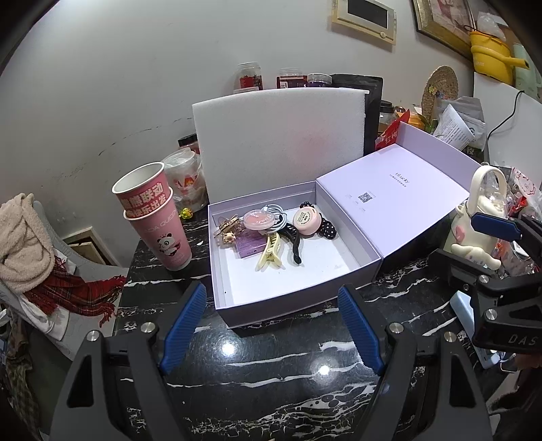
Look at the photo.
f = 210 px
Q: Work out how far the pink compact seen at (259, 217) is from the camera's viewpoint. In millimetres, please.
A: From where the picture was taken, the pink compact seen at (259, 217) is about 346 mm away.
Q: what depth is the pink round jar seen at (307, 221) at
In millimetres, please.
A: The pink round jar seen at (307, 221) is at a depth of 350 mm.
Q: Is the gap between the camera and the polka-dot bow seen at (327, 227) smaller than 800 mm? Write 1 for yes and 0 for no.
A: 1
Q: Which has more distance from the camera: the white foam sheet seen at (281, 142) or the open lilac box seen at (288, 305)?
A: As for the open lilac box seen at (288, 305) and the white foam sheet seen at (281, 142), the farther away is the white foam sheet.
Q: Quick one: pixel (271, 99) nearer the lens than pixel (437, 202)? Write 1 for yes and 0 for no.
A: 0
